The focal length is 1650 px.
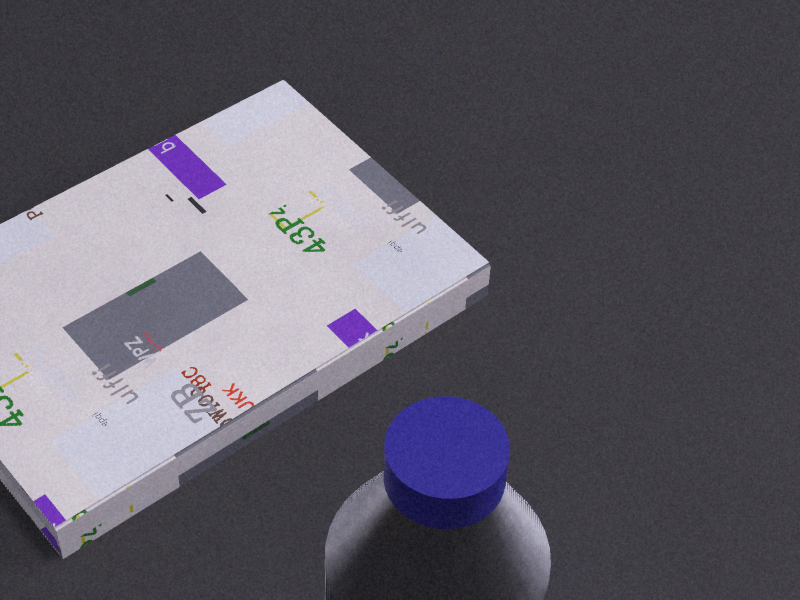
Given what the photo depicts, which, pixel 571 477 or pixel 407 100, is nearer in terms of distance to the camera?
pixel 571 477

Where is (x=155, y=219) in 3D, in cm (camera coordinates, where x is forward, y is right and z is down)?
(63.3, -9.4, -3.1)

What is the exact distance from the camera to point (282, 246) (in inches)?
24.63

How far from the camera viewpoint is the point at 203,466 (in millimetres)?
577

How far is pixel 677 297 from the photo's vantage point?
63.9 centimetres

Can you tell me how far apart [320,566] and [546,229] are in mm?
179

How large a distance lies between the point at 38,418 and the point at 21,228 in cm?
9.1

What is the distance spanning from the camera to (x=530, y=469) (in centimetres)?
58.4

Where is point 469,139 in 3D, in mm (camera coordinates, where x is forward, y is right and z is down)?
(693, 29, -67)

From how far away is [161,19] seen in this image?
738mm

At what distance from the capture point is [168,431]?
56.8 cm

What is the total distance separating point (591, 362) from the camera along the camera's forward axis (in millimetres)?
617

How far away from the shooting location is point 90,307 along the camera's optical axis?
1.979 feet

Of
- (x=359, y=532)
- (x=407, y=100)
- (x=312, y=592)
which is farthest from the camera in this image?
(x=407, y=100)

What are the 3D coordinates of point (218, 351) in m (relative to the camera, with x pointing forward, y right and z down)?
(0.591, -0.065, 0.018)

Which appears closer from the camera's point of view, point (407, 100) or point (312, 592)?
point (312, 592)

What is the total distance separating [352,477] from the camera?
0.580 metres

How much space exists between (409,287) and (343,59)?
0.152m

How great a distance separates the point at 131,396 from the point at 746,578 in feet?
0.722

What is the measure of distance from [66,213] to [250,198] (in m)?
0.071

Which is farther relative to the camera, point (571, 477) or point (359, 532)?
point (571, 477)

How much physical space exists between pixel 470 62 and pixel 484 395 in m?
0.184

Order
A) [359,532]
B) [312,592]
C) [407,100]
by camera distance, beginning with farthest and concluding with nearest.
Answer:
[407,100] → [312,592] → [359,532]
